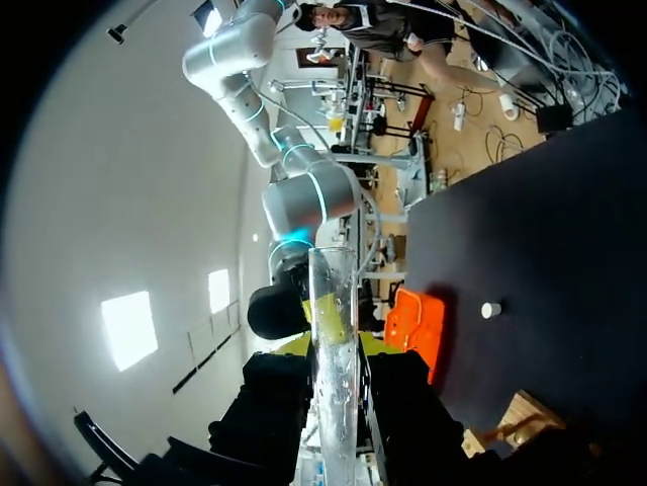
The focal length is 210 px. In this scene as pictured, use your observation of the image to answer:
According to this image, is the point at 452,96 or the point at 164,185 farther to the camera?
the point at 164,185

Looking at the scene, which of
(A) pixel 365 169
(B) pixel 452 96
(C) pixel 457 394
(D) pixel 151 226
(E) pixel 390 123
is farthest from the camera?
(A) pixel 365 169

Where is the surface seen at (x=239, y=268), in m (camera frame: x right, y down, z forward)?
(-1.730, 0.274, 3.632)

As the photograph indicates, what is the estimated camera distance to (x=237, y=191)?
3.467 metres

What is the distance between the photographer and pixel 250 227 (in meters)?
4.059

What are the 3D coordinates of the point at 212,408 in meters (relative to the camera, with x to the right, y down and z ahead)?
(-1.777, 2.261, 2.148)

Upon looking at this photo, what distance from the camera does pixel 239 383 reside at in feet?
10.674

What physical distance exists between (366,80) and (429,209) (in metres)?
1.664

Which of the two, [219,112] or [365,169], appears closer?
[219,112]

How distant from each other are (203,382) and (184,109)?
11.196ft

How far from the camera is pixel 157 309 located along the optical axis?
4.991ft

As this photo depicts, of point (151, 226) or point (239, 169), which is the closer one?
point (151, 226)

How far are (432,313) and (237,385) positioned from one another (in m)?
4.131

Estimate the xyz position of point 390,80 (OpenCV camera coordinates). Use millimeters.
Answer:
(946, -2909, 2645)

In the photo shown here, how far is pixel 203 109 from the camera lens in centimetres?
193.0

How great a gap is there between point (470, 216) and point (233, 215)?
3.714m

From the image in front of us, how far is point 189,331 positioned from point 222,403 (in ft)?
4.996

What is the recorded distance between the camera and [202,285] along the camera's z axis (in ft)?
8.079

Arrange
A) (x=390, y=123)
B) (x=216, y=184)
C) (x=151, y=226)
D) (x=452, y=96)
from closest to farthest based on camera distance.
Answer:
(x=452, y=96)
(x=151, y=226)
(x=216, y=184)
(x=390, y=123)

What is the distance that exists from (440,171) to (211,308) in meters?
3.242

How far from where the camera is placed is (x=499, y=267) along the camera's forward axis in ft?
0.809

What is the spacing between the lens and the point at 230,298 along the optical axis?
3.363m

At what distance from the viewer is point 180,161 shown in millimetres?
1770
